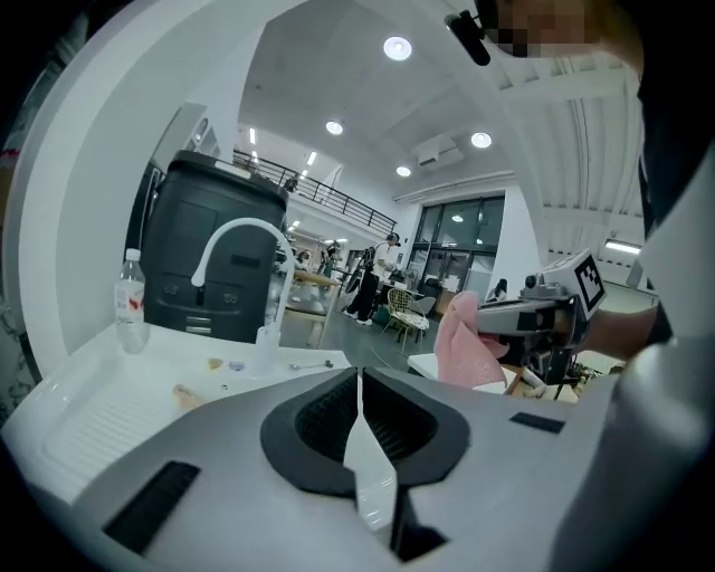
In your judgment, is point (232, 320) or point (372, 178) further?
point (372, 178)

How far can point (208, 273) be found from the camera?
0.499 meters

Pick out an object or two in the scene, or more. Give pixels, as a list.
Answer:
- bottle [132,301]

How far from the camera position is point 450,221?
533.4 cm

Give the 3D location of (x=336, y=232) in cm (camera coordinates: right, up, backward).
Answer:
(-81.0, 197.9, -602.8)

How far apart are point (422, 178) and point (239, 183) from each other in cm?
672.6

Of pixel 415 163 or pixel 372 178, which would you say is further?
pixel 372 178

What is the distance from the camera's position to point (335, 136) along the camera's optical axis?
4194 millimetres

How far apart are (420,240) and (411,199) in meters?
1.761

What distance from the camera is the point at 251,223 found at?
31.7 cm

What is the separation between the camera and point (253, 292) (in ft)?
2.097

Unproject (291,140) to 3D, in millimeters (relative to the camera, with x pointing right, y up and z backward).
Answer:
(-2173, 4704, -4195)

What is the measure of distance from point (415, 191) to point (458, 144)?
8.317ft

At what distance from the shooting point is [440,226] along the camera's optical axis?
568.4cm

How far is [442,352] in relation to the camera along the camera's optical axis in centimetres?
20.1

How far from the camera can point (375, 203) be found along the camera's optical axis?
631.7 centimetres

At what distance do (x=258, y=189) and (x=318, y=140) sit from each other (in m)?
5.802

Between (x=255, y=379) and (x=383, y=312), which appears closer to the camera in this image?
(x=255, y=379)
